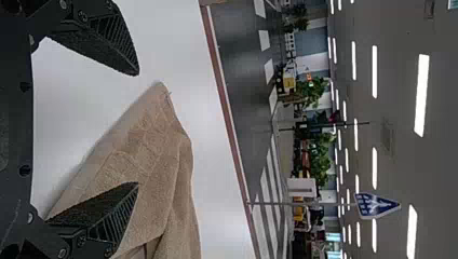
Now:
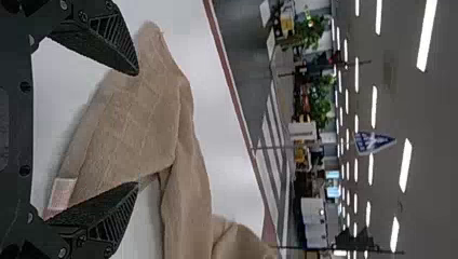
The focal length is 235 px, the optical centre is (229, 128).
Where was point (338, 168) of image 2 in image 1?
[339, 230]
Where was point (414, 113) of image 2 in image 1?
[416, 178]
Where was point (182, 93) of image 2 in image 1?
[182, 154]
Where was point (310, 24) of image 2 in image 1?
[311, 84]
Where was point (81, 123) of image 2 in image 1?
[68, 187]
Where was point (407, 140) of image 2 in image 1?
[412, 208]
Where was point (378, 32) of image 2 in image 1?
[375, 96]
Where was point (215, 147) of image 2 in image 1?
[211, 209]
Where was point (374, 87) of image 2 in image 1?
[373, 149]
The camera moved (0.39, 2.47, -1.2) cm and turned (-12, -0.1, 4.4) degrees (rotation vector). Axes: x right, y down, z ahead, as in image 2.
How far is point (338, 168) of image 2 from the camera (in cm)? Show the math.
Match in image 1: (339, 230)
Lens distortion: small
Without the rotation = (339, 230) rotated by (12, 0.1, -4.4) degrees = (338, 168)
Disparity in x = 338 − 338 = 0 px, too small to triangulate
Depth by eye ≈ 1093.3 cm
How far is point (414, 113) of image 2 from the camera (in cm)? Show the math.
Match in image 1: (416, 178)
Lens distortion: small
Without the rotation = (416, 178) rotated by (12, 0.1, -4.4) degrees = (415, 114)
Disparity in x = 415 − 414 = 1 px, too small to triangulate
Depth by eye ≈ 407.6 cm
